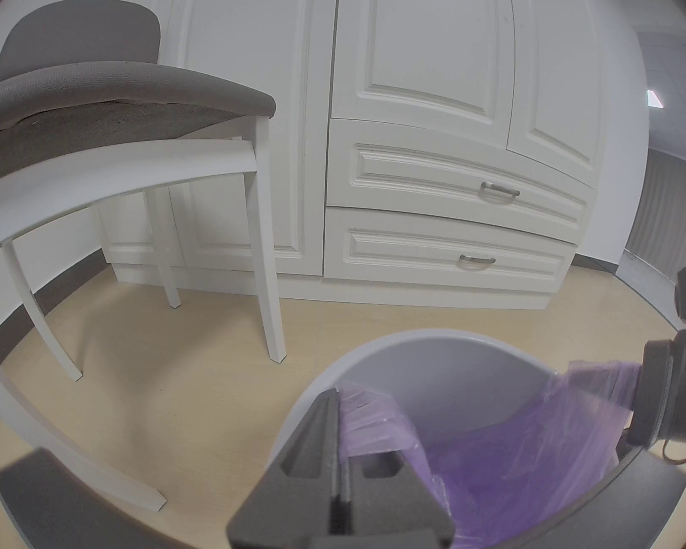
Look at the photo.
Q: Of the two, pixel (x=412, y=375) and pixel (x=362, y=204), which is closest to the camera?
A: Pixel (x=412, y=375)
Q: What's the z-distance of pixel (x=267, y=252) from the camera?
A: 30.6 centimeters
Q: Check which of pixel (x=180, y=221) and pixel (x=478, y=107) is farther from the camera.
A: Pixel (x=180, y=221)
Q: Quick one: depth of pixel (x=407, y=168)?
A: 42.2 centimeters
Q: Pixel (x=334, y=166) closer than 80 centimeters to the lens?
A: Yes
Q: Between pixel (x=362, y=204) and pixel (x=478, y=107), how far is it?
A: 34.1 centimeters
